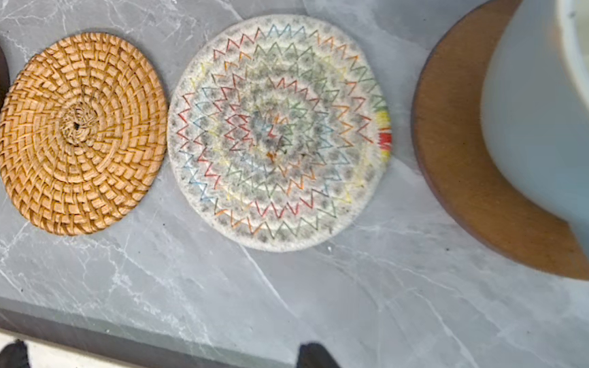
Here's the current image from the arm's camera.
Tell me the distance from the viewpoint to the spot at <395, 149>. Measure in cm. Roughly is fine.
About 22 cm.
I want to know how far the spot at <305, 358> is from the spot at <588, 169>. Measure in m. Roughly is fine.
About 0.07 m.
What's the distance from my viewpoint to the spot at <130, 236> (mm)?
About 230 mm.
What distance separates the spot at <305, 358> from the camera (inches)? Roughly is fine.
About 4 in.
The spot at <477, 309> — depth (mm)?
About 217 mm.
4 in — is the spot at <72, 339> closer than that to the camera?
No.
